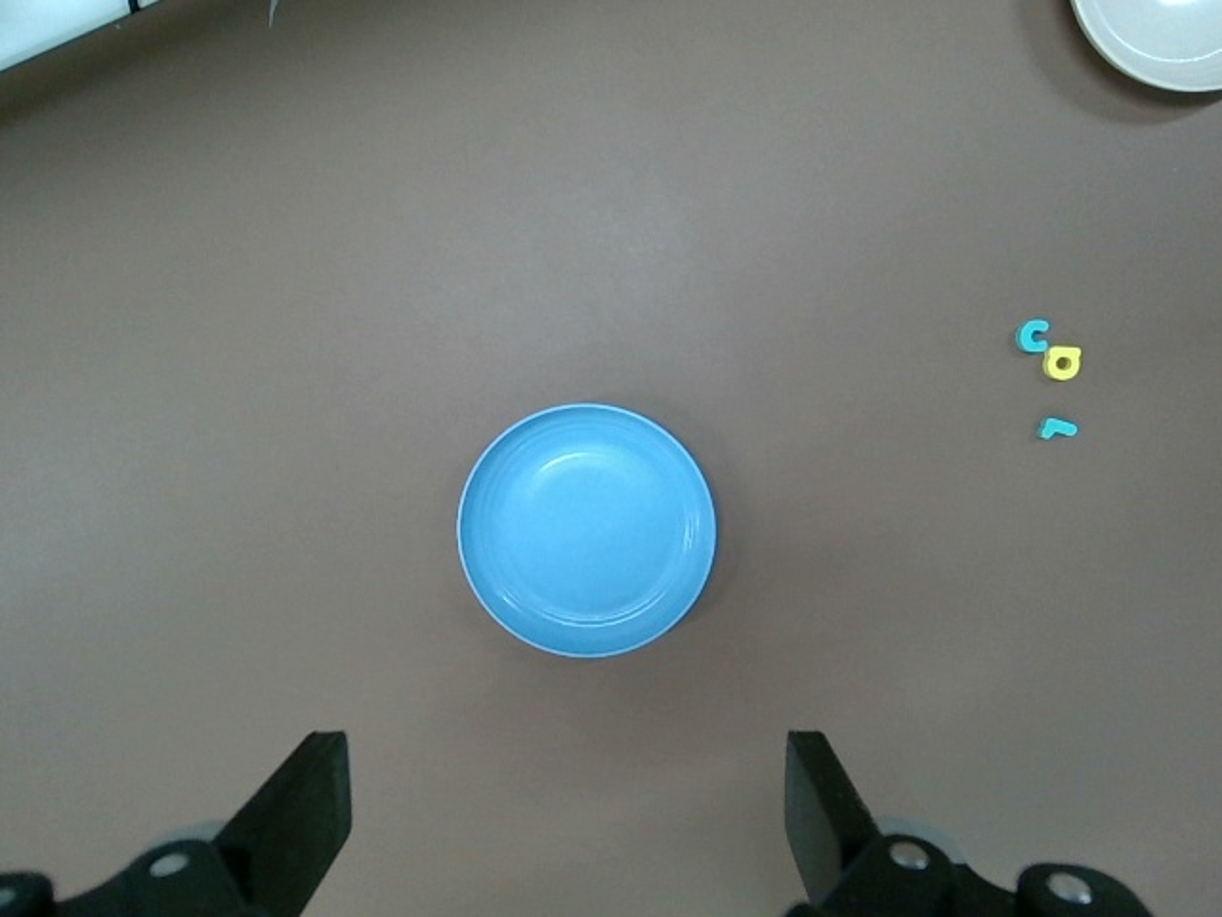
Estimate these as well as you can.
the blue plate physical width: 19.6 centimetres
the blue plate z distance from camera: 58.1 centimetres
